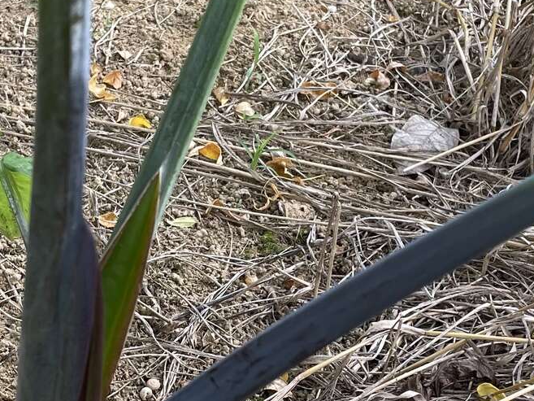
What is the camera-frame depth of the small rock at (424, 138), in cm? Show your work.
Opposite edges: (396, 130), (453, 149)
Physical size across the line of sight: about 8.1 cm
Size in the image = sqrt((453 - 396)^2 + (149 - 130)^2) = 60 px
Focal length: about 1120 px
Depth = focal length * physical size / size in the image = 1120 * 8.1 / 60 = 151.2 cm
